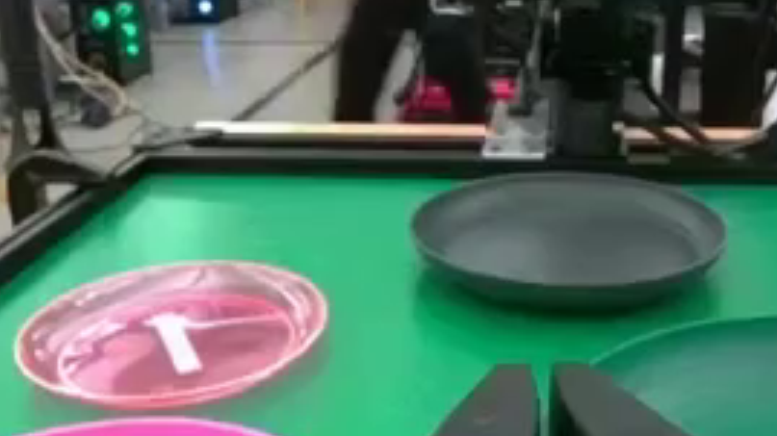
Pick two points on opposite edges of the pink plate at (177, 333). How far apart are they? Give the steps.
Real size ≈ 15.7 cm
Edge pixels: (19, 361), (324, 310)
Size in pixels = √((324 - 19)² + (361 - 310)²) = 309 px
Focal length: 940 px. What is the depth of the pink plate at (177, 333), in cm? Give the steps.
Depth = focal length × real size / size in pixels = 940 × 15.7 / 309 = 47.8 cm
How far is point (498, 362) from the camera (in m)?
0.485
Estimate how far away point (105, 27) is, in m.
4.427
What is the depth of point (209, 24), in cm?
521.5
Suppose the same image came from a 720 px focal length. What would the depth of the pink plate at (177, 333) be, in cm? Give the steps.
Depth = focal length × real size / size in pixels = 720 × 15.7 / 309 = 36.6 cm
